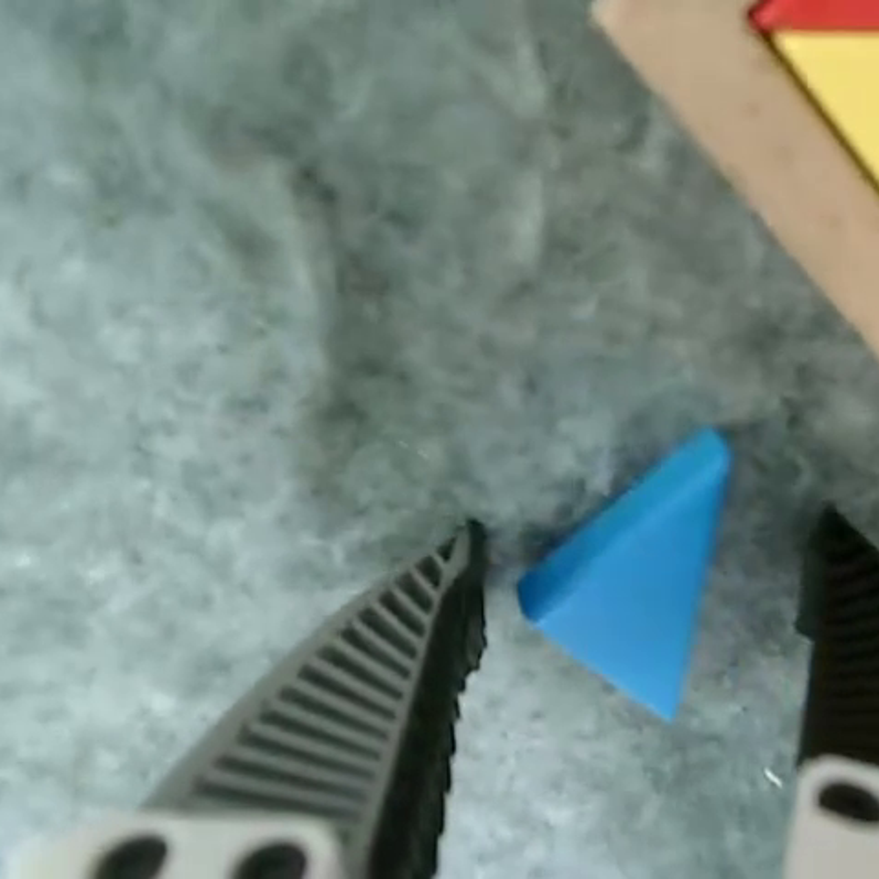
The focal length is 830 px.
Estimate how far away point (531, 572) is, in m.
0.123
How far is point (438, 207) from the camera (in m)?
0.093
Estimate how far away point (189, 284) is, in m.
0.097
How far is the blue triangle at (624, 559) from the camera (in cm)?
11.6
